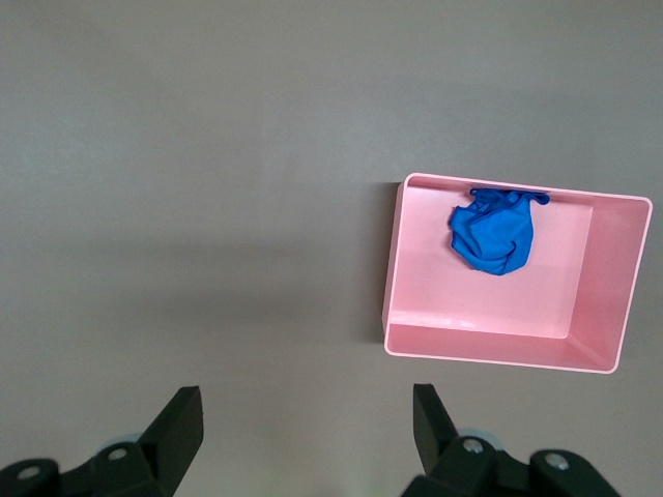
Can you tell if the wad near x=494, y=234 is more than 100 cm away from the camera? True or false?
False.
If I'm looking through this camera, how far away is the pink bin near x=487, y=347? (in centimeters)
58.6 cm.
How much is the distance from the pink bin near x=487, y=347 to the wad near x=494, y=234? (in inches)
6.5 in.
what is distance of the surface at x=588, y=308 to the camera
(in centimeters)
60.2 cm.
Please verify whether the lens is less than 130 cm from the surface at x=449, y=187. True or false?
True.
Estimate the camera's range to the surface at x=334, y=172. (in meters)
0.599 m.
